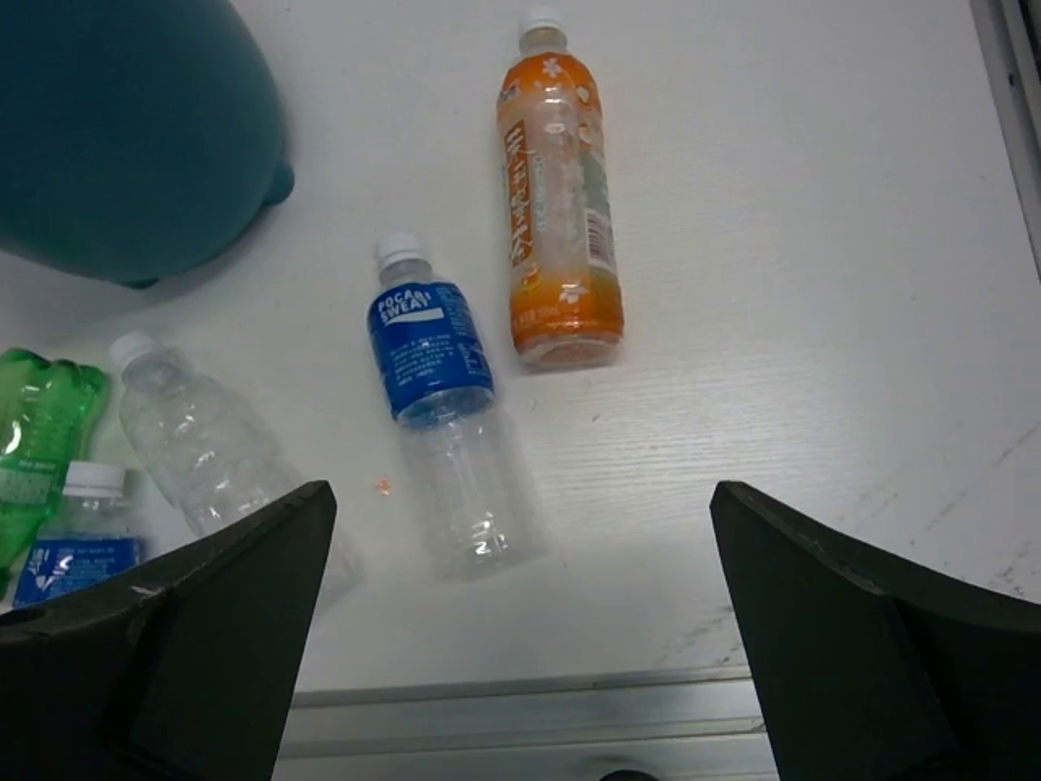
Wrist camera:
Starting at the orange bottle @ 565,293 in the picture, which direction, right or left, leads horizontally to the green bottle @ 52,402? left
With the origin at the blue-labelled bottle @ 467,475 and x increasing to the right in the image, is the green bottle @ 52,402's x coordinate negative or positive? negative
